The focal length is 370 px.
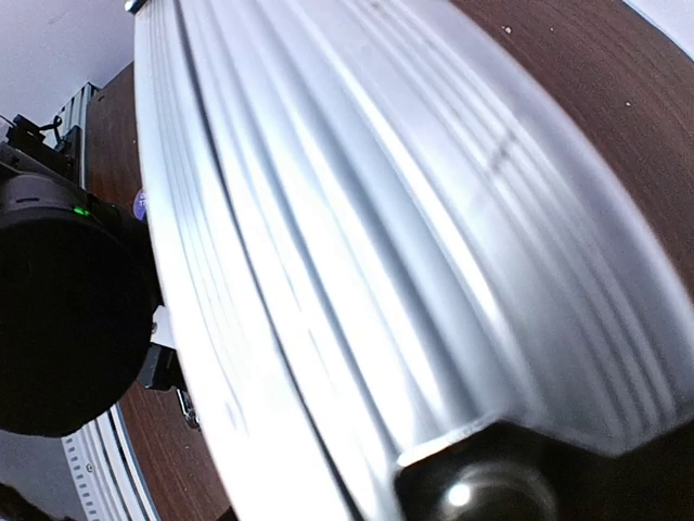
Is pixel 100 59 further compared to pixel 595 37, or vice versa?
pixel 100 59

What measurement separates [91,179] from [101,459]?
0.352 metres

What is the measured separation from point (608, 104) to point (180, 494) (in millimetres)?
516

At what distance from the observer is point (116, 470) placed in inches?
11.07

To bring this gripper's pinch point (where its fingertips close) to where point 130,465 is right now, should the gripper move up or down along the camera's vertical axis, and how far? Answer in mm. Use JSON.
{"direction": "down", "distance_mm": 151}

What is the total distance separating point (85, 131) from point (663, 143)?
2.401ft

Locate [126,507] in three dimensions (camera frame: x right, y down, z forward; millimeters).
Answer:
(-232, 256, 267)

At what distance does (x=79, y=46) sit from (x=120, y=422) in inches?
23.48

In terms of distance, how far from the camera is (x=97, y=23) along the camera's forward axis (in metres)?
0.421

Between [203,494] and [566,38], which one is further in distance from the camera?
[566,38]

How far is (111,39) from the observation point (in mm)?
462

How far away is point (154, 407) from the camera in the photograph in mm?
289

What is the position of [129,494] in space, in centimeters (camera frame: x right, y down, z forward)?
(-22.5, 23.8, 27.1)

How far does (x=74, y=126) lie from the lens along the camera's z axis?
455 millimetres

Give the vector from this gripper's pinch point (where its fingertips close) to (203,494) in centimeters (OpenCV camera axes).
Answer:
(-13.0, 14.9, 16.3)

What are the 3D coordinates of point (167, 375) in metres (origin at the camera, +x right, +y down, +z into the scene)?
(-0.090, 0.057, 0.158)

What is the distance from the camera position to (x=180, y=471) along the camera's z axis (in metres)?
0.265

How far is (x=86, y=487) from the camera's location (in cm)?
28.2

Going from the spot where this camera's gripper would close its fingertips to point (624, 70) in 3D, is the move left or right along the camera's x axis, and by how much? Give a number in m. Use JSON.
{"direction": "right", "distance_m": 0.261}

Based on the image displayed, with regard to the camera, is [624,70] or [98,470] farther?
[98,470]

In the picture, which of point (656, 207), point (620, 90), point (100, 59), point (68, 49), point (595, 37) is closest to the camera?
point (656, 207)

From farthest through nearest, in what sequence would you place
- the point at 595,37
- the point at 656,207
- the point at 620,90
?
the point at 595,37 → the point at 620,90 → the point at 656,207

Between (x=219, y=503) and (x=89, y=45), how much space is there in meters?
0.695

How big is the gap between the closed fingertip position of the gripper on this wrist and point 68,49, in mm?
722

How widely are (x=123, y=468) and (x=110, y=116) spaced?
0.467 meters

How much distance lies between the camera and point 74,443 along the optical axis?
0.985ft

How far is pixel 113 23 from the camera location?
1.436ft
